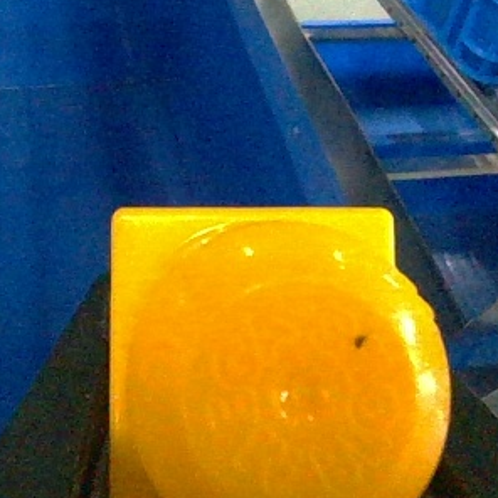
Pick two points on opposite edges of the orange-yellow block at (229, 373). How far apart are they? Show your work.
Actual size ≈ 3.3 cm
Edge pixels: (111, 373), (448, 373)
Size in the image = 448 - 111 = 337 px
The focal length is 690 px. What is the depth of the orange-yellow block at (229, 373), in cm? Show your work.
Depth = focal length * actual size / size in the image = 690 * 3.3 / 337 = 6.8 cm
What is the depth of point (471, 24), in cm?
67.4
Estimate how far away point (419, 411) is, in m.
0.06
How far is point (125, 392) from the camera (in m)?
0.07
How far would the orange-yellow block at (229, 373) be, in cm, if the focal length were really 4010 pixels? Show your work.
Depth = focal length * actual size / size in the image = 4010 * 3.3 / 337 = 39.3 cm
